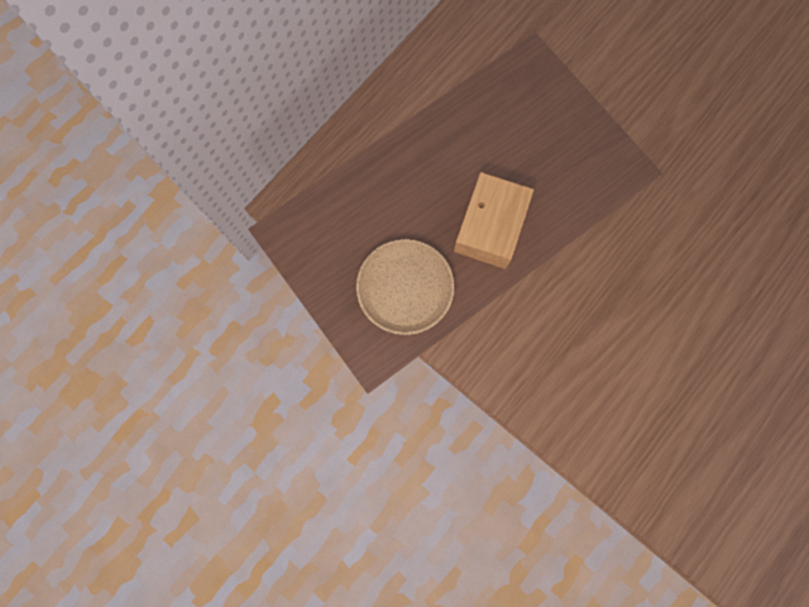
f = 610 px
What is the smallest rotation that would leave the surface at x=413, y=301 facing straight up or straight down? 0°
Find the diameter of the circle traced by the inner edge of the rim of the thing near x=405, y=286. 10.7 centimetres
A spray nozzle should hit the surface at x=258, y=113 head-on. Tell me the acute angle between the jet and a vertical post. 90°
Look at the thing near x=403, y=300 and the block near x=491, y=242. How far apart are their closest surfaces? 2.0 centimetres
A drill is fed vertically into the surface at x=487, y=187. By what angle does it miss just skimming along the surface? 90°
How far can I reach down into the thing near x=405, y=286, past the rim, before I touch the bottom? 2.0 centimetres
